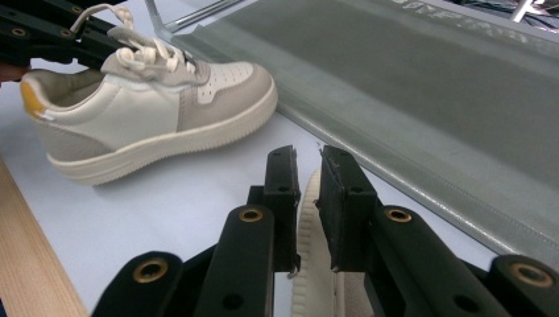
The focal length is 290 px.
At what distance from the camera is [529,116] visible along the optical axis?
9.63 inches

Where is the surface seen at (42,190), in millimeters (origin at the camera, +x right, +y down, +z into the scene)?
(-180, 25, 217)

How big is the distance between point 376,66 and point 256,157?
0.165 metres

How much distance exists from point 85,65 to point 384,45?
285mm

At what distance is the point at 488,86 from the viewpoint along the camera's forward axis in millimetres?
270

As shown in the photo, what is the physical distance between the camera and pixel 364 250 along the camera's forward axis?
7.9 cm

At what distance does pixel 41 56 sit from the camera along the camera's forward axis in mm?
182

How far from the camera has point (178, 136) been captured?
0.206m

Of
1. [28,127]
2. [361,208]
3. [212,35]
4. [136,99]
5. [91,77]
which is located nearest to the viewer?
[361,208]

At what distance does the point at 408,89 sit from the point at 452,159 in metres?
0.085

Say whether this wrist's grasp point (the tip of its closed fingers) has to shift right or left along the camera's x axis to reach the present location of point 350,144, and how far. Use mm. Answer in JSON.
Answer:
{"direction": "right", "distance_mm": 48}

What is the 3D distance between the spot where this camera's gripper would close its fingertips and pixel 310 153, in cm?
12.1

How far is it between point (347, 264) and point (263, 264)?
0.036 m

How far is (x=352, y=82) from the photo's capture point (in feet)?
0.920

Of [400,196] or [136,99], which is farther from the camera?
[400,196]

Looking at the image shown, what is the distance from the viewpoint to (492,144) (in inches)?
8.95

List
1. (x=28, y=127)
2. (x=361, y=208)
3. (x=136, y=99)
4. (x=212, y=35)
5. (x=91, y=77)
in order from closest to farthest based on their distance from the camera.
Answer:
1. (x=361, y=208)
2. (x=136, y=99)
3. (x=91, y=77)
4. (x=28, y=127)
5. (x=212, y=35)

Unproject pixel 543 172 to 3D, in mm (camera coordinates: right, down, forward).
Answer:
(195, 10, 210)

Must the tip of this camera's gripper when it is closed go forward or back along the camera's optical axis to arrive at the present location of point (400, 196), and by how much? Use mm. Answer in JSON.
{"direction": "forward", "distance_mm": 93}

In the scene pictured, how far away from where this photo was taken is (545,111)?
0.813 ft

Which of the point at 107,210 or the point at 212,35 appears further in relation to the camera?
the point at 212,35

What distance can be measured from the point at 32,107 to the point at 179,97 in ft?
0.276

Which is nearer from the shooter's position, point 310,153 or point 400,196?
point 400,196

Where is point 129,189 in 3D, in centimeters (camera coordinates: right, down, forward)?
(-11.2, 2.4, 21.5)

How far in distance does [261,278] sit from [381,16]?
387 mm

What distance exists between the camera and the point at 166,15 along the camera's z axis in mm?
379

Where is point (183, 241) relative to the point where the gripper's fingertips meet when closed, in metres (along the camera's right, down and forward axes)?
(-0.072, 0.048, 0.077)
